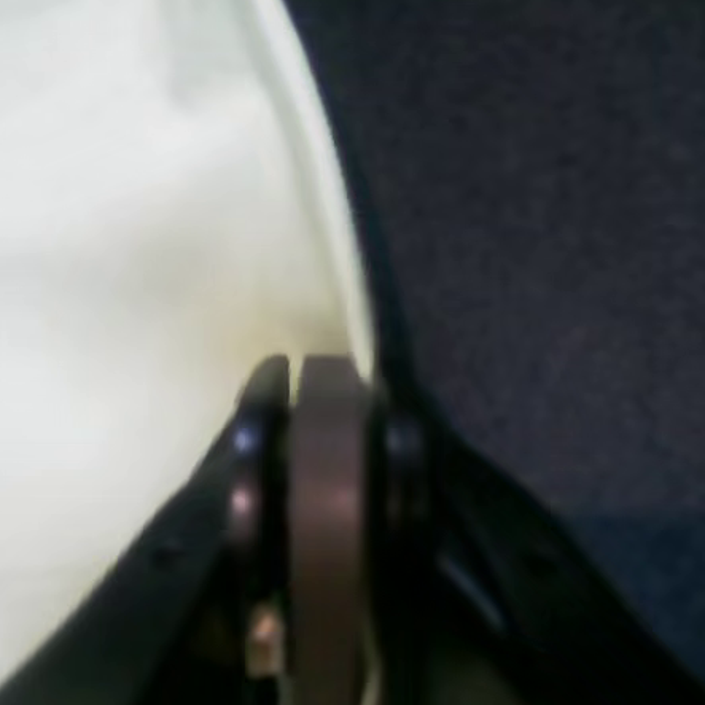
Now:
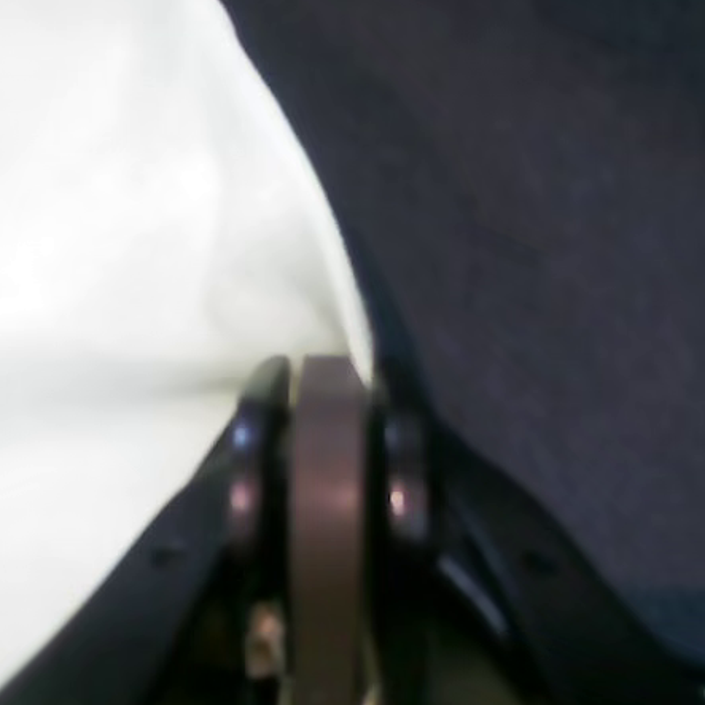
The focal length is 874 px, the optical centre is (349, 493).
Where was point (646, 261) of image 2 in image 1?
out of view
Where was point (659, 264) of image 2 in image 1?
out of view
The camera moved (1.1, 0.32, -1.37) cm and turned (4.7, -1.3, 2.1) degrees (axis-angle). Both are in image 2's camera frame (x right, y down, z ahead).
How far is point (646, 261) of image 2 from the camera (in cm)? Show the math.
Same point in image 1: out of view, so can't triangulate
Depth by eye ≈ 12.6 cm
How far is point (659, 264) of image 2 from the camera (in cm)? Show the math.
Same point in image 1: out of view, so can't triangulate
Depth by eye ≈ 12.5 cm
